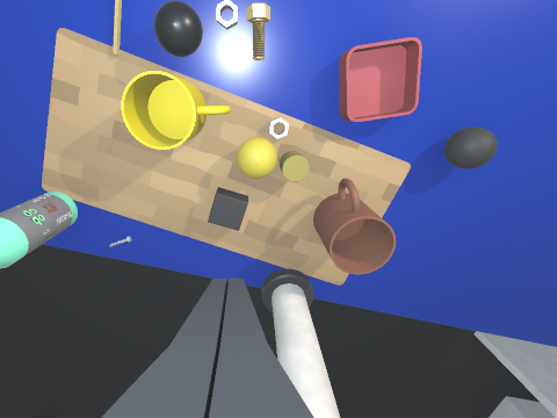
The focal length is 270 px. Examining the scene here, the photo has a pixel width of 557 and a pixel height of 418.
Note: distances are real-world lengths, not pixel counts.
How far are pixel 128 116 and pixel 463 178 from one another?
484 mm

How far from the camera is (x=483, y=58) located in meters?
0.40

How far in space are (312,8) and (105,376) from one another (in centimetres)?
209.3

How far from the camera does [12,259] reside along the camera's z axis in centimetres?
29.0

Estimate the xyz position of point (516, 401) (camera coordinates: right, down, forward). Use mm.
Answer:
(1440, 1189, 1897)

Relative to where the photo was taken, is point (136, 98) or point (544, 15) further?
point (544, 15)

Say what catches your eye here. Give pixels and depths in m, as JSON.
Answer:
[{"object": "cylinder", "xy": [294, 166], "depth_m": 0.379}, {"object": "ball", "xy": [257, 158], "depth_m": 0.353}, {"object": "nut", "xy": [284, 130], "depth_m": 0.387}, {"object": "bolt", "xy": [258, 21], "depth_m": 0.334}, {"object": "mug", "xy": [165, 109], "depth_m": 0.366}, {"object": "block", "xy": [228, 209], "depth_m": 0.396}]

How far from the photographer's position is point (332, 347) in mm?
1643

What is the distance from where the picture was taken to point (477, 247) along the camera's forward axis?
508 mm

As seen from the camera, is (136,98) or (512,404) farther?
(512,404)

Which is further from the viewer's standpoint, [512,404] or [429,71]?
[512,404]

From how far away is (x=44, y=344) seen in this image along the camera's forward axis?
1.44 meters

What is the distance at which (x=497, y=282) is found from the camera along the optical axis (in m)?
0.54

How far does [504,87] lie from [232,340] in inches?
19.92

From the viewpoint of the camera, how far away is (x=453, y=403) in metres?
1.90

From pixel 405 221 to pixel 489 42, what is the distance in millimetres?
259

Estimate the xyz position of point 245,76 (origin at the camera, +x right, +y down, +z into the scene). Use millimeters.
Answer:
(-50, -180, 369)

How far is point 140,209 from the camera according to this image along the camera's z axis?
0.42 meters
